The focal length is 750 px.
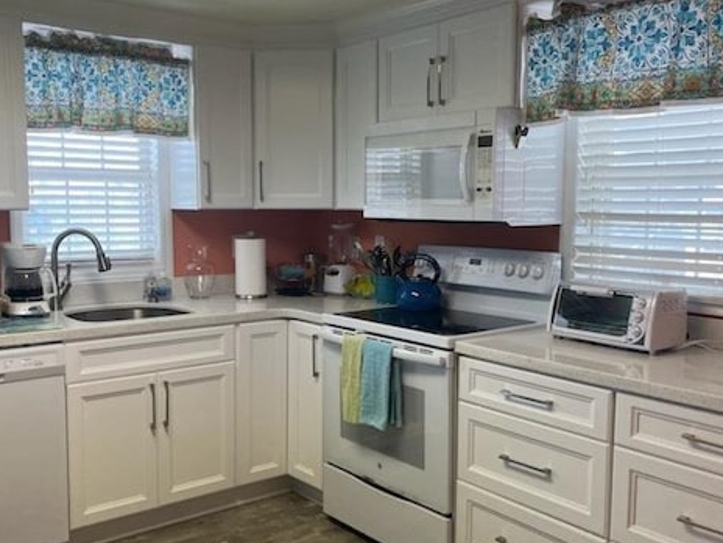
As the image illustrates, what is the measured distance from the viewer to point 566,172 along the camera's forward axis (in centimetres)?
305

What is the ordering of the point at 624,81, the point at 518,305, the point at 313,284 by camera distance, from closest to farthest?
the point at 624,81, the point at 518,305, the point at 313,284

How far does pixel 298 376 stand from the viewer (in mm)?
3456

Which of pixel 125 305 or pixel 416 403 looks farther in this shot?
pixel 125 305

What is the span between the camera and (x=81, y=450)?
115 inches

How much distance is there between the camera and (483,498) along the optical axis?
265 centimetres

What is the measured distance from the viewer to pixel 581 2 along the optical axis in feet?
9.14

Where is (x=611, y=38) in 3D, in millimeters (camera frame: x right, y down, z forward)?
(889, -830, 2712)

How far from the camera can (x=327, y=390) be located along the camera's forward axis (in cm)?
325

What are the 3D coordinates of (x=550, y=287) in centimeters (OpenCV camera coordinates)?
(77, 7, 310)

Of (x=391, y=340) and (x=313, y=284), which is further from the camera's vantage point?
(x=313, y=284)

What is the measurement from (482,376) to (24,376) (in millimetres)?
1673

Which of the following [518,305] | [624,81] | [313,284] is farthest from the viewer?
[313,284]

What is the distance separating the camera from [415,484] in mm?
2847

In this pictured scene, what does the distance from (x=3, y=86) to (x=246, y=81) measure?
117 centimetres

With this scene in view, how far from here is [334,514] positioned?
3254mm

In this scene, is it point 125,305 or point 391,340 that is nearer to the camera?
point 391,340

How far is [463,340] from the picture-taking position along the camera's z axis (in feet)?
8.84

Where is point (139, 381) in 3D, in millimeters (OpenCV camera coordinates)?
(-916, 453, 3046)

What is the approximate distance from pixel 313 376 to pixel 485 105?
139cm

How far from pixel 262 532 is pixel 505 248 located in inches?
63.5

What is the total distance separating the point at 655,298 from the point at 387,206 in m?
1.32

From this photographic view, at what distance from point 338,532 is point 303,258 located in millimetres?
1572
